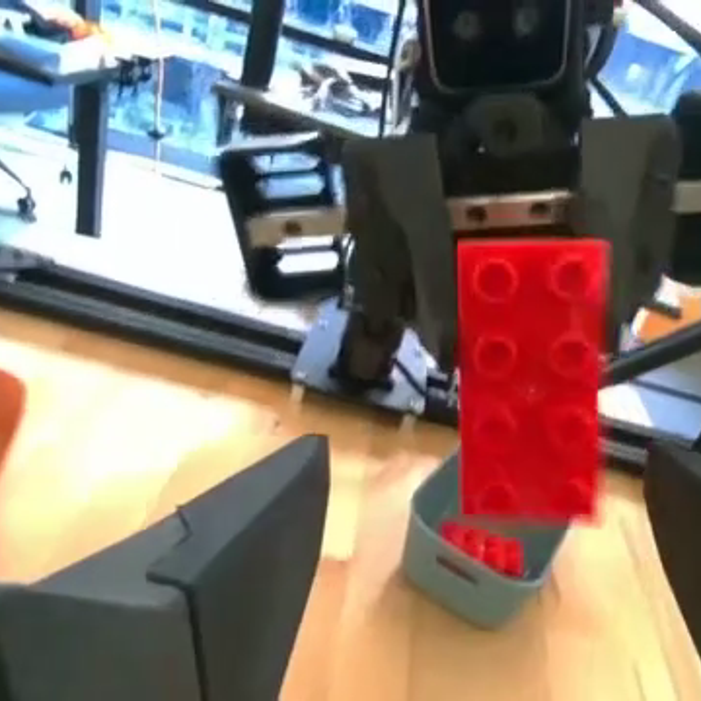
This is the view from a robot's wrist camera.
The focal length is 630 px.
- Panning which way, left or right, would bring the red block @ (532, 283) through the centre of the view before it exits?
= right
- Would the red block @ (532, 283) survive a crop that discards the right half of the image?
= no
